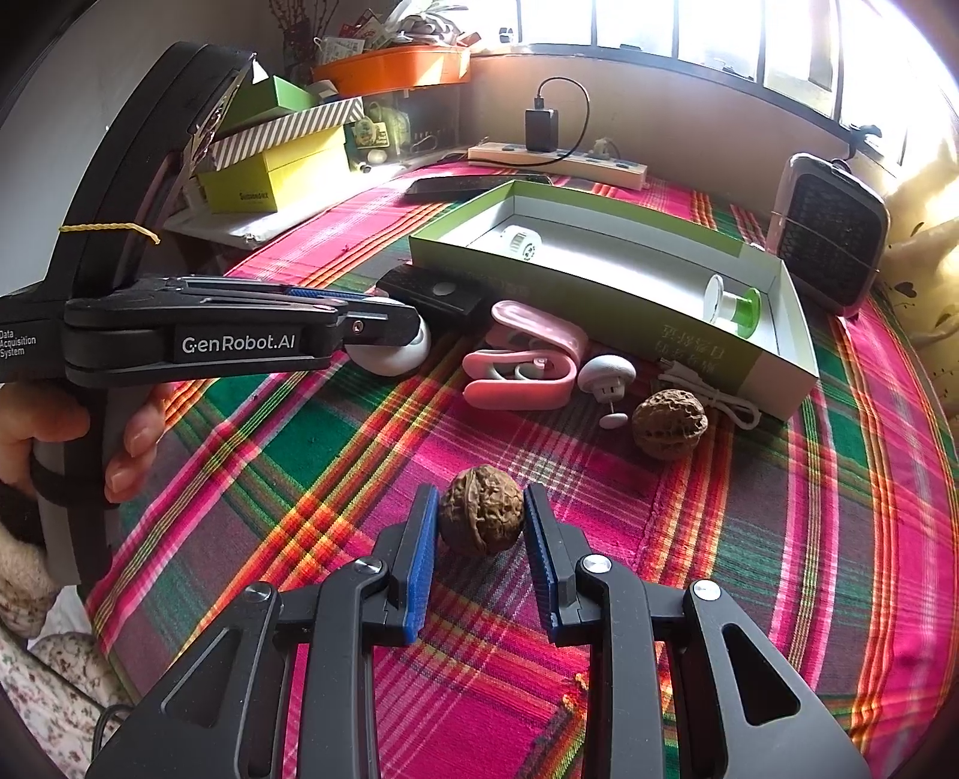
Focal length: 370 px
Operator: If the camera faces along -z, as in OpenGL, which would have the smaller z coordinate, the walnut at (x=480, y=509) or the pink clip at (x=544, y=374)?
Robot: The pink clip.
Operator: Would the walnut need a longer hook than the pink clip to pull it in to the camera?
Robot: No.
Operator: In pixel coordinates where y counts downward from the top row, which of the pink clip or the walnut has the larger y value?
Robot: The walnut.
